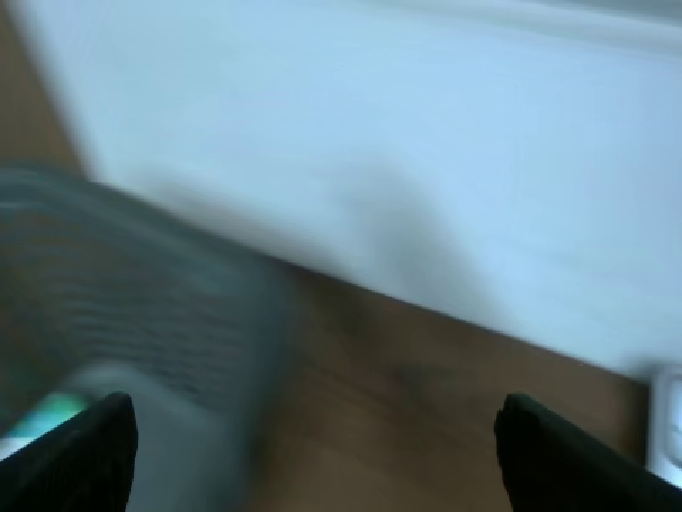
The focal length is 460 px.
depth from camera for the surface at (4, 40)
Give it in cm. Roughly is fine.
50
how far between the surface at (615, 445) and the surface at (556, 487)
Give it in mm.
525
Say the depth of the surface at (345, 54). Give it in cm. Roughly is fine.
41
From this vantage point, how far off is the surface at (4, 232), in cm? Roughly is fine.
35
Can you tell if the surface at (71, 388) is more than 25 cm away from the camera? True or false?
true
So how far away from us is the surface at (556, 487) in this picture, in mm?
69
